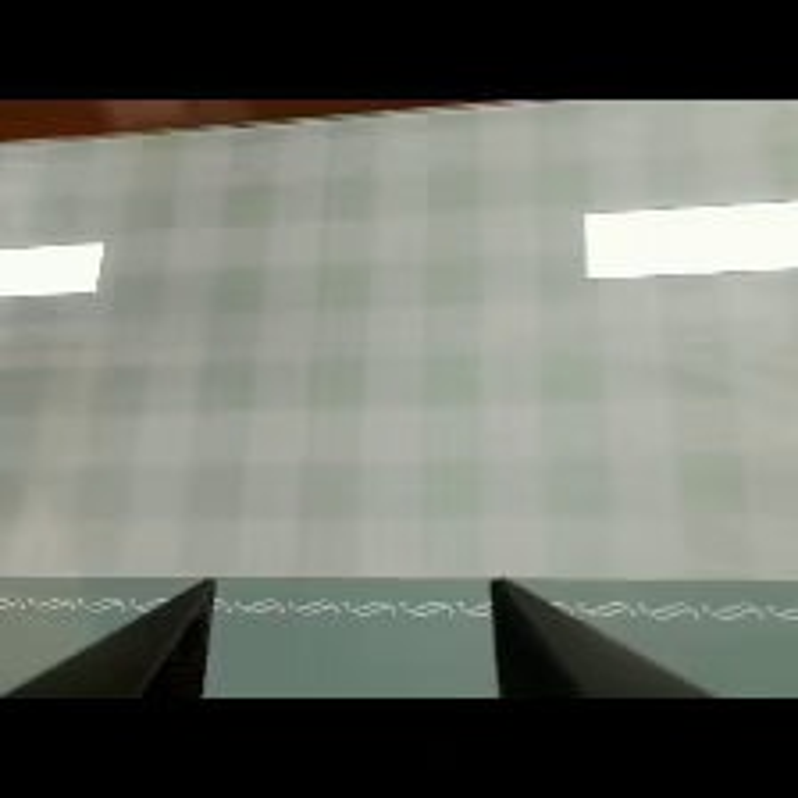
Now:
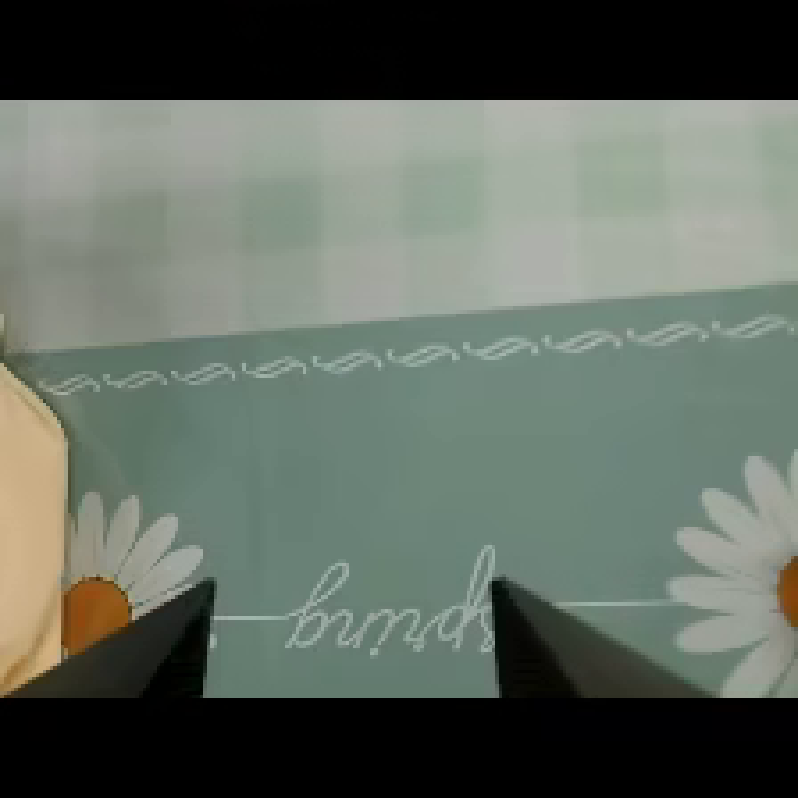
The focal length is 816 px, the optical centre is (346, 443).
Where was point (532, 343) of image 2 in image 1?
hidden
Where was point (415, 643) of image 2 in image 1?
out of view
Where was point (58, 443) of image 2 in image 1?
hidden
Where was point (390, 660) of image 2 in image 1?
out of view
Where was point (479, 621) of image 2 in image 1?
out of view
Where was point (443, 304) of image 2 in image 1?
[449, 553]
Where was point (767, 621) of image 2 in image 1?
out of view
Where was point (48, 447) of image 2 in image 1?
hidden
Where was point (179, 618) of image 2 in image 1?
on the gripper
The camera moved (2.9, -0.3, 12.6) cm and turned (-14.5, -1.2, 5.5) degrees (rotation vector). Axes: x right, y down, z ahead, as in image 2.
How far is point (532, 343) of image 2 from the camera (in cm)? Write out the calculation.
Match in image 1: hidden, so can't triangulate
Depth by eye: about 36.8 cm
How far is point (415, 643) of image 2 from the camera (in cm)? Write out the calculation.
Match in image 1: out of view, so can't triangulate
Depth by eye: about 35.5 cm
